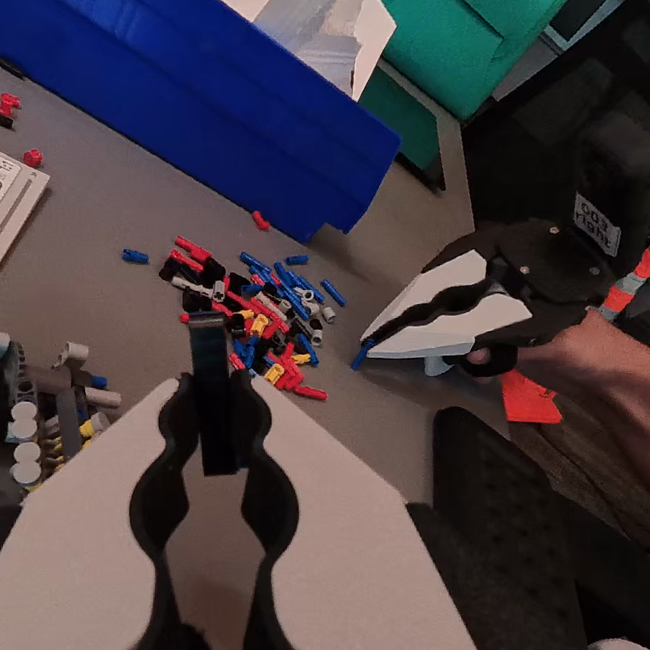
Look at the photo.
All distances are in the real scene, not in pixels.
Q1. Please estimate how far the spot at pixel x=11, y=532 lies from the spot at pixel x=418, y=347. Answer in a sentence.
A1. The distance of the spot at pixel x=11, y=532 from the spot at pixel x=418, y=347 is about 330 mm.

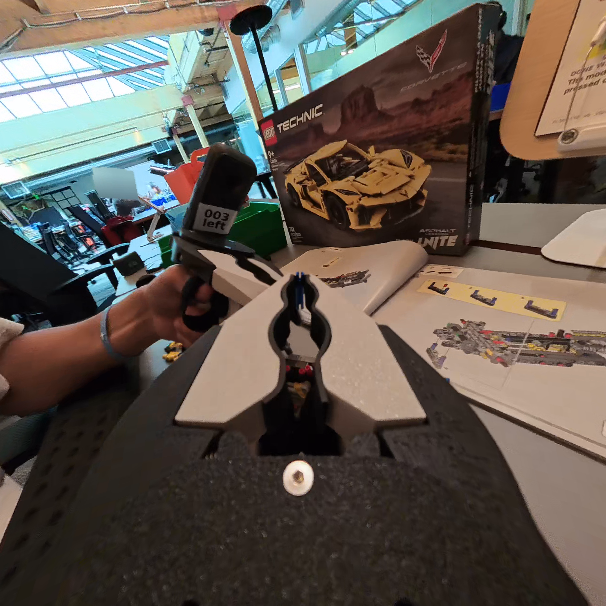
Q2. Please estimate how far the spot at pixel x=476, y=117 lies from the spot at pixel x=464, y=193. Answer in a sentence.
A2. The distance of the spot at pixel x=476, y=117 from the spot at pixel x=464, y=193 is about 80 mm.

